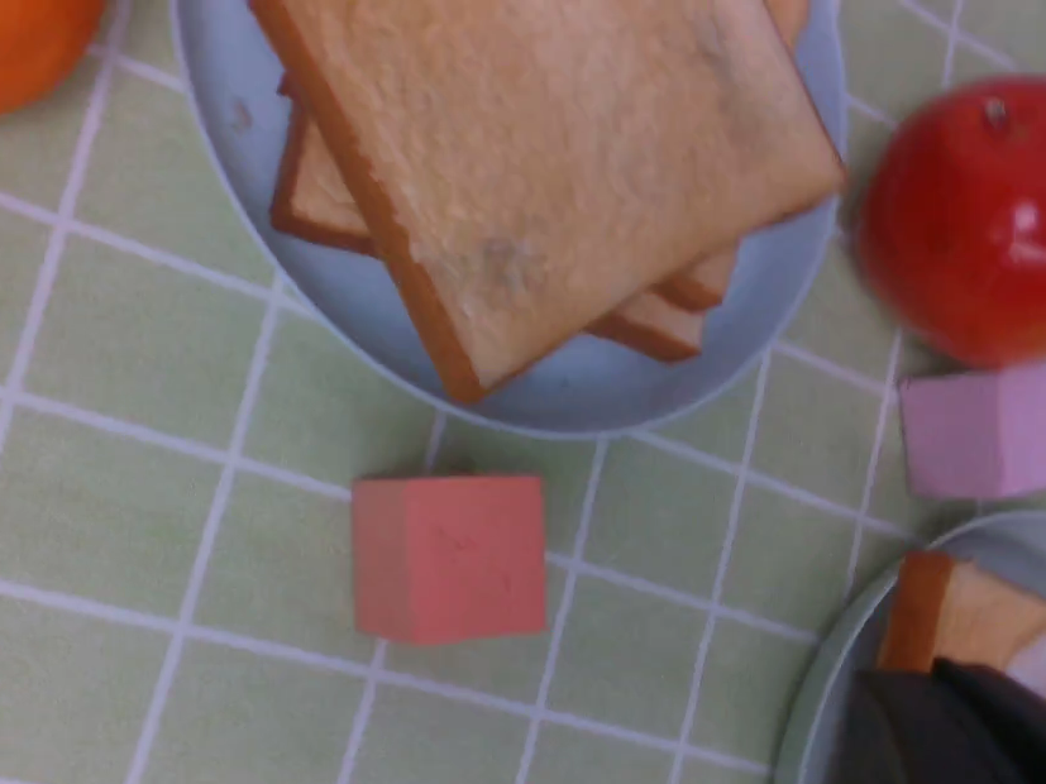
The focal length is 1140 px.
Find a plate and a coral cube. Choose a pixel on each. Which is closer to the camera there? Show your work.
Plate: pixel (595, 390), depth ≈ 30.0 cm
Coral cube: pixel (448, 532), depth ≈ 24.7 cm
Comparison: 24.7 < 30.0
Answer: coral cube
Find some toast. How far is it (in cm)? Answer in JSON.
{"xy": [572, 140], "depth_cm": 24.4}
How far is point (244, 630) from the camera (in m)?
0.26
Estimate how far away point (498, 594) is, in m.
0.25
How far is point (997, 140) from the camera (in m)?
0.29
